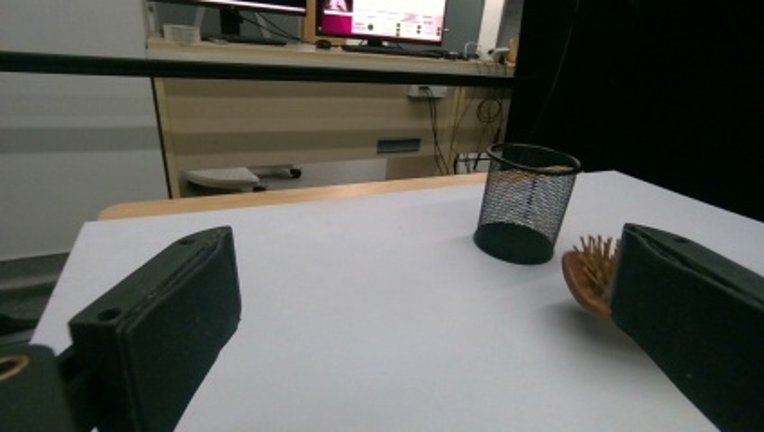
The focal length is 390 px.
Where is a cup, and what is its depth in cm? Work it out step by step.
Position in the image: (534, 171)
Edges: (483, 197), (565, 211)
Size in pixels = √((565 - 483)² + (211 - 197)²) = 83 px
True size ≈ 7.6 cm
Depth = focal length · true size / size in pixels = 390 · 7.6 / 83 = 35.7 cm
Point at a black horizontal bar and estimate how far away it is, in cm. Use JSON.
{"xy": [220, 72], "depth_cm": 102.0}
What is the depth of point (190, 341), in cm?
7.1
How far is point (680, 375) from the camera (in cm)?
7.4
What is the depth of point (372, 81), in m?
1.209
